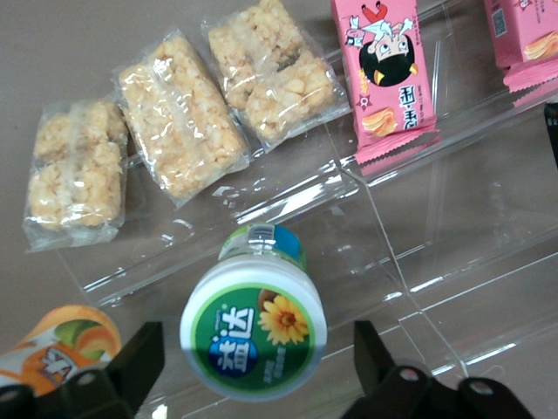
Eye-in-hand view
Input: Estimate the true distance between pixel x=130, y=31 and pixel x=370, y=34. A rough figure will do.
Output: about 19 cm
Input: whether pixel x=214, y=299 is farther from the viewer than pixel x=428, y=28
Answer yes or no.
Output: no
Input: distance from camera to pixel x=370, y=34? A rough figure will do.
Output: about 20 cm
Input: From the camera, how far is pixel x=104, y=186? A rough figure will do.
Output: about 23 cm
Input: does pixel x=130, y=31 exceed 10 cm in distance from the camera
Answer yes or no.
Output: yes
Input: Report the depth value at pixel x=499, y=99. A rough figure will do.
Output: about 27 cm
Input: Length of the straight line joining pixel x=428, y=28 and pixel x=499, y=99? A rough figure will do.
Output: about 8 cm
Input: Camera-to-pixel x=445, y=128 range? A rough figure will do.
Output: about 28 cm
